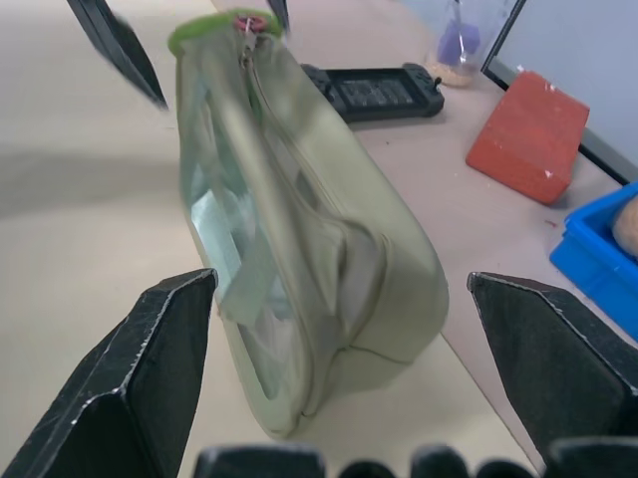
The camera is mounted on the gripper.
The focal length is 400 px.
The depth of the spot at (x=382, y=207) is 189 millimetres.
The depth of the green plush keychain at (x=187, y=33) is 239 millimetres.
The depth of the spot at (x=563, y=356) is 68 millimetres.
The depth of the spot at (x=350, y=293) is 164 millimetres.
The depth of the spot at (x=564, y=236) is 404 millimetres.
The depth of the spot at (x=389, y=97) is 515 millimetres.
